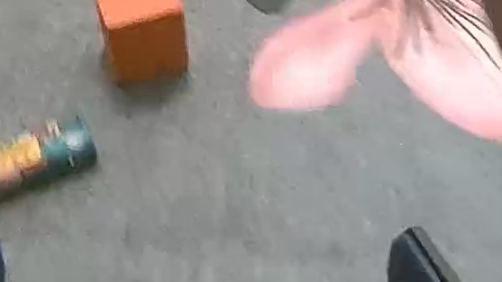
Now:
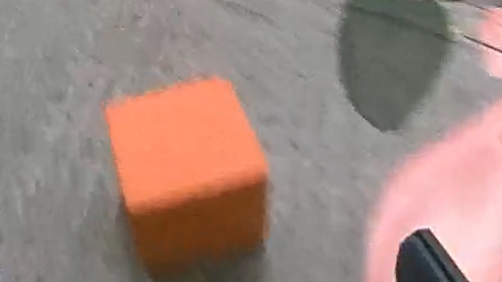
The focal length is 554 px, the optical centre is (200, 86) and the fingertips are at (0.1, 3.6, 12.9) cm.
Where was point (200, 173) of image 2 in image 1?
[147, 10]
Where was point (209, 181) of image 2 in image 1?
[152, 13]
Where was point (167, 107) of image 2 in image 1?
out of view
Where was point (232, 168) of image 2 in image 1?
[165, 7]
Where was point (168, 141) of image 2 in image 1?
out of view
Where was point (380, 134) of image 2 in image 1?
[264, 15]
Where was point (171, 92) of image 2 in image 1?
out of view
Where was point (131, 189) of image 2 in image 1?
[107, 18]
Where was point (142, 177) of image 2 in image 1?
[114, 12]
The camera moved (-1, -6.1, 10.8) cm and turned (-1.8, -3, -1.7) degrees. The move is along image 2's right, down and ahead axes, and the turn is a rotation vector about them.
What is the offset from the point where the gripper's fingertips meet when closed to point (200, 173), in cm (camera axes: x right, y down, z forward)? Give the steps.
Same point in image 1: (147, 10)
Lens distortion: small
With the camera's turn undone = (147, 10) rotated by (1.8, 3, 1.7) degrees = (179, -9)
Disparity in y = -9 - 173 = -182 px
Pixels from centre = -9 - 86 = -95 px
Depth = (focal length * move down - pixels from centre * move ahead) / disparity = (554 * (-6.1) - (-95) * 10.8) / (-182) = (-3379.4 - (-1026)) / (-182) = -2353.4 / (-182) = 12.9 cm
Right of the camera = (x - centre x) * depth / focal length = (200 - 200) * 12.9 / 554 = 0.0 cm
Down from the camera = (y - centre y) * depth / focal length = (173 - 86) * 12.9 / 554 = 2.0 cm
From the fingertips = (right, down, depth) - fingertips = (0.0, 2.0, 12.9) - (0.1, 3.6, 12.9) = (-0.1, -1.6, 0.0) cm
Between the fingers? maybe
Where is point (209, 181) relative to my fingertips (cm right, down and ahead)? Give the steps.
Same point in image 1: (152, 13)
Lens distortion: small
With the camera's turn undone = (152, 13) rotated by (1.8, 3, 1.7) degrees = (183, -6)
Disparity in y = -6 - 181 = -187 px
Pixels from centre = -6 - 86 = -92 px
Depth = (focal length * move down - pixels from centre * move ahead) / disparity = (554 * (-6.1) - (-92) * 10.8) / (-187) = (-3379.4 - (-993.6)) / (-187) = -2385.8 / (-187) = 12.8 cm
Right of the camera = (x - centre x) * depth / focal length = (209 - 200) * 12.8 / 554 = 0.2 cm
Down from the camera = (y - centre y) * depth / focal length = (181 - 86) * 12.8 / 554 = 2.2 cm
From the fingertips = (right, down, depth) - fingertips = (0.2, 2.2, 12.8) - (0.1, 3.6, 12.9) = (0.1, -1.4, -0.1) cm
Between the fingers? maybe
